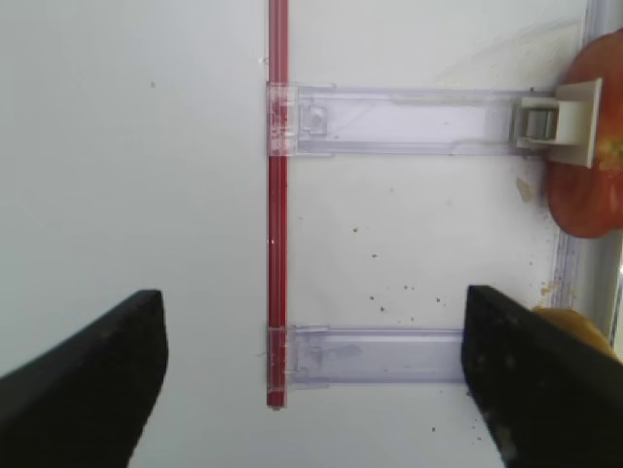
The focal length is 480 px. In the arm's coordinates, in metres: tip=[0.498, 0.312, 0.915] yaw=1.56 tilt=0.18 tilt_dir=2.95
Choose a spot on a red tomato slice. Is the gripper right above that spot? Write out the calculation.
Red tomato slice: pixel (589, 184)
Where the gripper would land: (303, 207)
Gap right in the image ≈ 0.131 m
Gap up in the image ≈ 0.019 m
Image right, in the arm's axes = (cos(yaw), sin(yaw)) = (cos(1.56), sin(1.56)) = (0.011, 1.000)
Image up, in the arm's axes = (-sin(yaw), cos(yaw)) = (-1.000, 0.011)
Move = gap right · image right + gap up · image up = 0.131 · (0.011, 1.000) + 0.019 · (-1.000, 0.011) = (-0.018, 0.131) m
Goal = tip + move = (0.498, 0.312) + (-0.018, 0.131) = (0.480, 0.443) m
Distance to move = √((-0.018)² + 0.131²) = 0.132 m
Lined up (within 0.02 m)? 0.132 ≥ 0.02, so no
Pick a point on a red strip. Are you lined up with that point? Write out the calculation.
Red strip: pixel (278, 195)
Where the gripper would land: (303, 207)
Gap right in the image ≈ -0.013 m
Gap up in the image ≈ 0.007 m
Image right, in the arm's axes = (cos(yaw), sin(yaw)) = (cos(1.56), sin(1.56)) = (0.011, 1.000)
Image up, in the arm's axes = (-sin(yaw), cos(yaw)) = (-1.000, 0.011)
Move = gap right · image right + gap up · image up = -0.013 · (0.011, 1.000) + 0.007 · (-1.000, 0.011) = (-0.007, -0.013) m
Goal = tip + move = (0.498, 0.312) + (-0.007, -0.013) = (0.491, 0.299) m
Distance to move = √((-0.007)² + (-0.013)²) = 0.015 m
Lined up (within 0.02 m)? 0.015 < 0.02, so yes
